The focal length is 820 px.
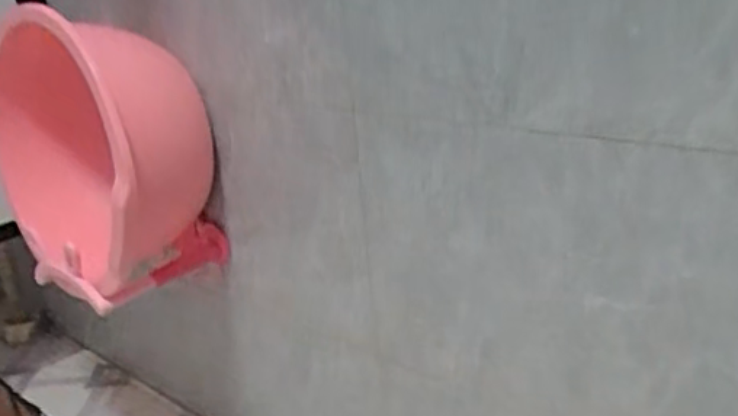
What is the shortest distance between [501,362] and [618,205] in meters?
0.216

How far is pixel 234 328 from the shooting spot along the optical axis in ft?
3.585

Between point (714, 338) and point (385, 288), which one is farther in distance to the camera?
point (385, 288)

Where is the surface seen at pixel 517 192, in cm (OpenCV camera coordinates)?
(12.8, -1.3, 70.1)

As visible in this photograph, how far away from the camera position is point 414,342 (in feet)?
2.918

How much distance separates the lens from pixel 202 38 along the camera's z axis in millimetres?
926

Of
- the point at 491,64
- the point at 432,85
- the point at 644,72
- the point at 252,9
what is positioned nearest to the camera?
the point at 644,72

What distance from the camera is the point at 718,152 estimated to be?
23.04 inches

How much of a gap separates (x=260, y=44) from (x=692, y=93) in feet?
1.477

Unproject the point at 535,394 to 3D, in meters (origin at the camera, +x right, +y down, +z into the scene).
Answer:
(0.160, 0.180, 0.784)

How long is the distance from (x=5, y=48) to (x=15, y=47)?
0.012 meters

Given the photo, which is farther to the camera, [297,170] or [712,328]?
[297,170]

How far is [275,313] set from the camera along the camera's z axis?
1044 millimetres

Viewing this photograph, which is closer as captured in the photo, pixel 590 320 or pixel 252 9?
pixel 590 320

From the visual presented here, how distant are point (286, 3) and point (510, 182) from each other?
0.971 feet

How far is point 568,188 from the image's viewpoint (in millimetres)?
684

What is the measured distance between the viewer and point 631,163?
2.094 ft

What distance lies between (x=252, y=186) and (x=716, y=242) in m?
0.538

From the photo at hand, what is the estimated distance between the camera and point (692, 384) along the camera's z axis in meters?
0.656

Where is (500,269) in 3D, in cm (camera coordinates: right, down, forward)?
(12.2, 5.7, 75.5)

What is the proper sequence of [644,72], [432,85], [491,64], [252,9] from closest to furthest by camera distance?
[644,72] < [491,64] < [432,85] < [252,9]

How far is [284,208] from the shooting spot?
0.950m

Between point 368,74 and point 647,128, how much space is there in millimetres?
271
